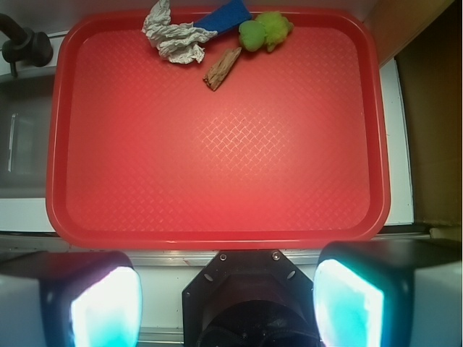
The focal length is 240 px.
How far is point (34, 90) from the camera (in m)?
0.312
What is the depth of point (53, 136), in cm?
28.9
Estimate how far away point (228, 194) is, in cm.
28.8
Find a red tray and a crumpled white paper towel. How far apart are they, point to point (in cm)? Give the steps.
Red tray: pixel (216, 160), depth ≈ 29.2 cm
Crumpled white paper towel: pixel (173, 35), depth ≈ 28.4 cm
Difference in the image plane ≈ 16.1 cm
Depth difference = 29.2 - 28.4 = 0.8 cm
Straight-line distance = √(difference in the image plane² + depth difference²) = √(16.1² + 0.8²) = 16.1 cm
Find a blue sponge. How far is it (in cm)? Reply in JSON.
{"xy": [223, 15], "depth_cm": 28.7}
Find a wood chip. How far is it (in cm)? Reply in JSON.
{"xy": [222, 68], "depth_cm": 28.9}
